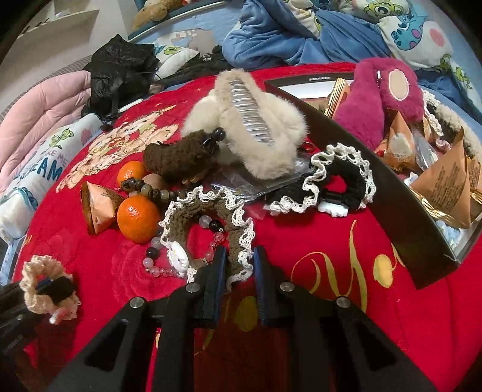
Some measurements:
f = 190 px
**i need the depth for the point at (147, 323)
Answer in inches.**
2.3 in

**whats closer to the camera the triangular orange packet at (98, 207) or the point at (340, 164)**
the point at (340, 164)

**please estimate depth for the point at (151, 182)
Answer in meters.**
0.148 m

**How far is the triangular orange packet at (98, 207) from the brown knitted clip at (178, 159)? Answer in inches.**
3.5 in

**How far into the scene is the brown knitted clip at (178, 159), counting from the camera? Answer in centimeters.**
13.6 cm

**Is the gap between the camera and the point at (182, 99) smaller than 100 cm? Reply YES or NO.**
YES

